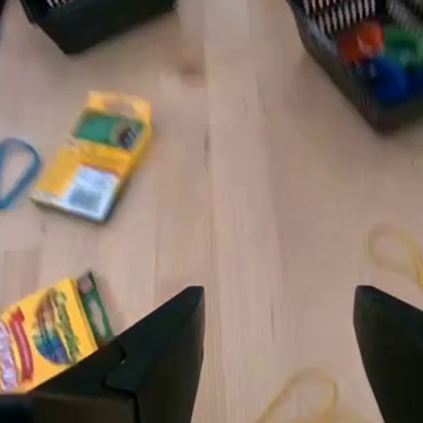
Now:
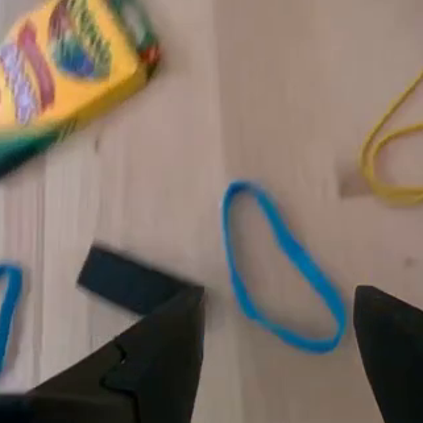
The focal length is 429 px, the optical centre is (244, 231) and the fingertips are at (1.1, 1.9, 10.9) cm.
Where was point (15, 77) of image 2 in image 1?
[2, 353]
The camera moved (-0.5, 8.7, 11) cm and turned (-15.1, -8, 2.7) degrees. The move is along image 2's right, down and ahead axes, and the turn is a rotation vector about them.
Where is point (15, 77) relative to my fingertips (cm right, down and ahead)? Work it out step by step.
Same point in image 1: (2, 353)
Lens distortion: small
Corrected for the turn = (2, 353) rotated by (15.1, 8, -2.7) degrees = (86, 242)
Parallax in y = 242 - 77 = 165 px
Pixels from centre = 242 - 231 = 11 px
Depth = (focal length * move down - pixels from centre * move ahead) / parallax = (429 * 8.7 - 11 * 11) / 165 = (3732.3 - 121) / 165 = 3611.3 / 165 = 21.9 cm
Right of the camera = (x - centre x) * depth / focal length = (15 - 244) * 21.9 / 429 = -11.7 cm
Down from the camera = (y - centre y) * depth / focal length = (77 - 231) * 21.9 / 429 = -7.9 cm
From the fingertips = (right, down, depth) - fingertips = (-11.7, -7.9, 21.9) - (1.1, 1.9, 10.9) = (-12.8, -9.8, 11.0) cm
If I closed now, would that point be between the fingertips? no
